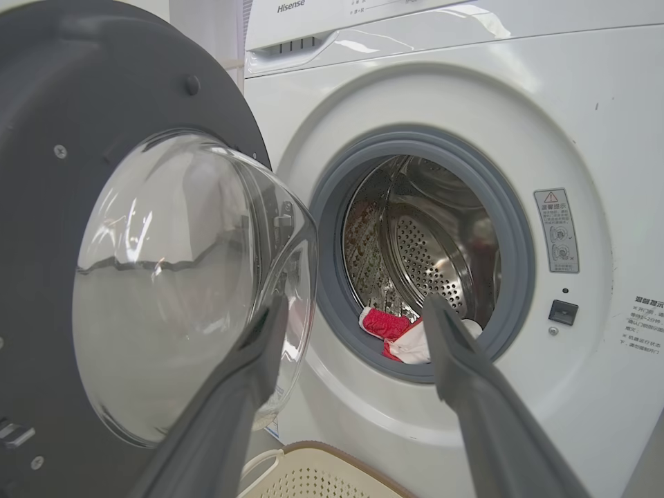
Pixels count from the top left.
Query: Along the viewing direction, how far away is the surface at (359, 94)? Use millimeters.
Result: 448 mm.
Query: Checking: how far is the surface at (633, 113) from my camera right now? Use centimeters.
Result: 26.1 cm.
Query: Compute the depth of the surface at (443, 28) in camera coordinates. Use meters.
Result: 0.354 m.
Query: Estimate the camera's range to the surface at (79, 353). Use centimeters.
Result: 21.0 cm.
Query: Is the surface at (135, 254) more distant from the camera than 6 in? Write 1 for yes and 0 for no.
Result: 1
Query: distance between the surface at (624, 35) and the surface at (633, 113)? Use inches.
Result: 2.4 in.
